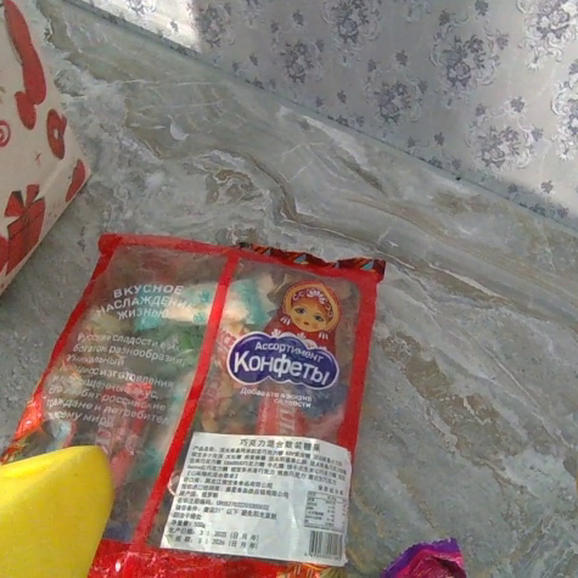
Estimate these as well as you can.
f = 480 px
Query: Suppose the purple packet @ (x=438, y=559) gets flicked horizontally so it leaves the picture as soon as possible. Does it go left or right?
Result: right
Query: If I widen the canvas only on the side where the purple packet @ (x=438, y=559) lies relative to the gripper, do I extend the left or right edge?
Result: right
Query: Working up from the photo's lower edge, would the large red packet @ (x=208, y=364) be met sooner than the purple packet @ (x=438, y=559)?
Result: no
